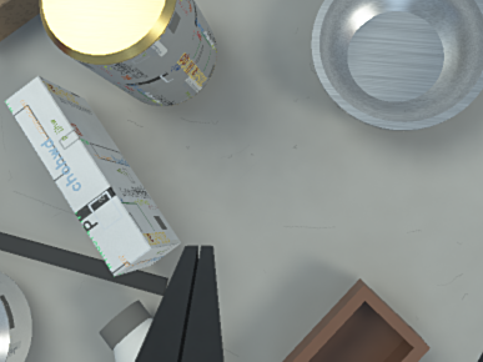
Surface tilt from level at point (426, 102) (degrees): 36 deg
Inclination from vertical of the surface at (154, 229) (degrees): 0 deg
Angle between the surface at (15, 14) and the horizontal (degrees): 90 deg
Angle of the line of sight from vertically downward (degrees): 9 deg
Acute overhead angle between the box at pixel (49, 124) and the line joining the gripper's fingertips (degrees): 54 deg
